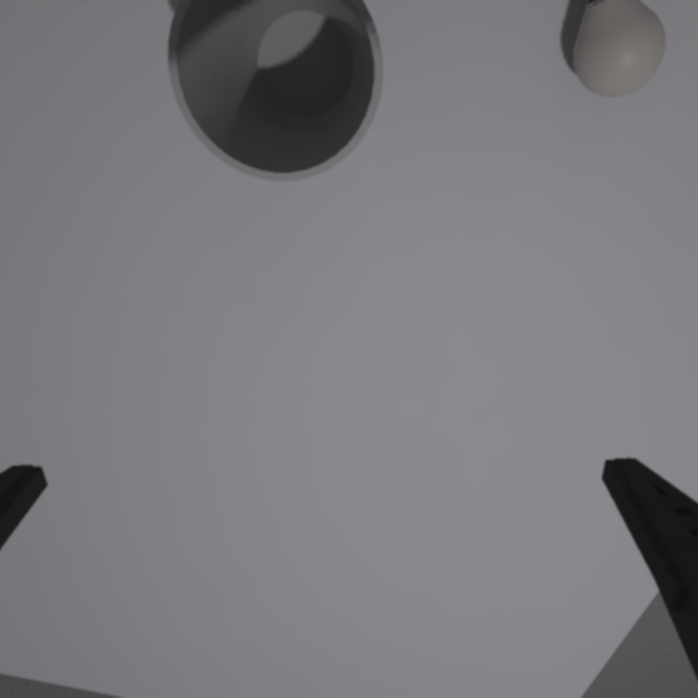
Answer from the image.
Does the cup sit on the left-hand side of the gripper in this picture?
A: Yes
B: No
A
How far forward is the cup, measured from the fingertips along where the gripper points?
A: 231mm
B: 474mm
A
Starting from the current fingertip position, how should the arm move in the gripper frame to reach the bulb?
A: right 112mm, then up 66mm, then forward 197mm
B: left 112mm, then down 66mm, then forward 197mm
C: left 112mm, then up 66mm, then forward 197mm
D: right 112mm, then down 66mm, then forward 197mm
A
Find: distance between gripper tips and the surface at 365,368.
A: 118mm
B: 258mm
B
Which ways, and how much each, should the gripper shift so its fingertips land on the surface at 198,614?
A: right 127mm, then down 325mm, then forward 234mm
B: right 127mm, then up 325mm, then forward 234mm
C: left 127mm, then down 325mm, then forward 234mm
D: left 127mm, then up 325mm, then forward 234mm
C
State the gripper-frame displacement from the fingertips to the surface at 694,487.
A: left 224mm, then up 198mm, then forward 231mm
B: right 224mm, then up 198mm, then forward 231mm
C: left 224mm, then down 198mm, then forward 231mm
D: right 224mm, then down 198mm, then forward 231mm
D
